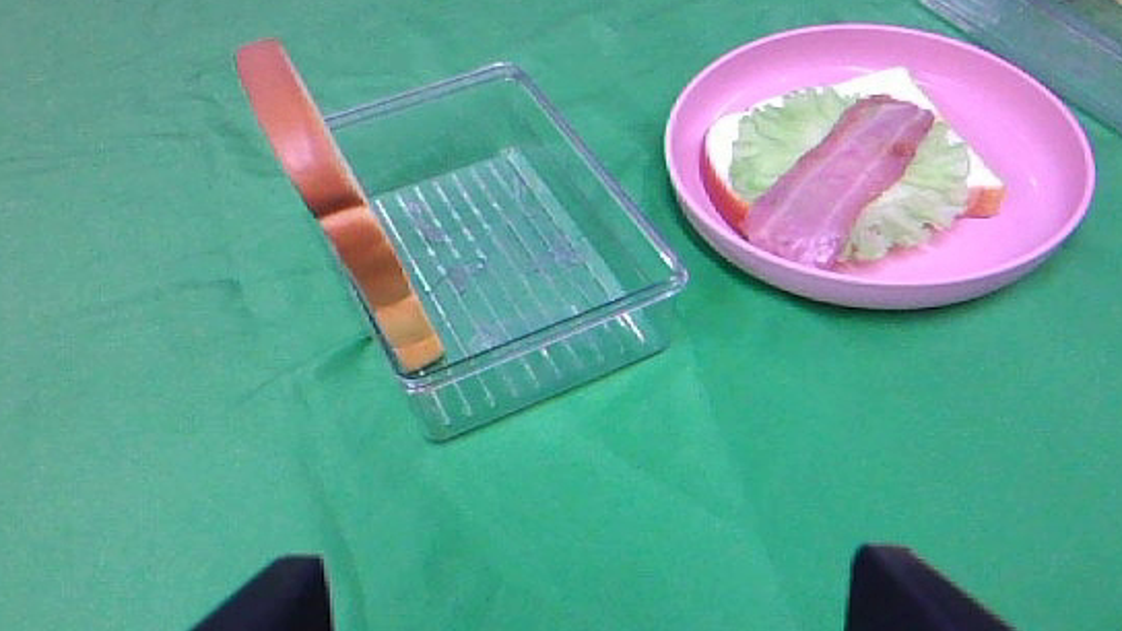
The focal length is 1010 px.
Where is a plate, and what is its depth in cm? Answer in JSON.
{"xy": [1011, 120], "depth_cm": 54.9}
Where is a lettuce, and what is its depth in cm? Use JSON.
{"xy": [929, 198], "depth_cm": 49.4}
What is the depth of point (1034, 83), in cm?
54.3
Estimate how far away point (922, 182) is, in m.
0.500
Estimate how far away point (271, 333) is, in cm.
49.2
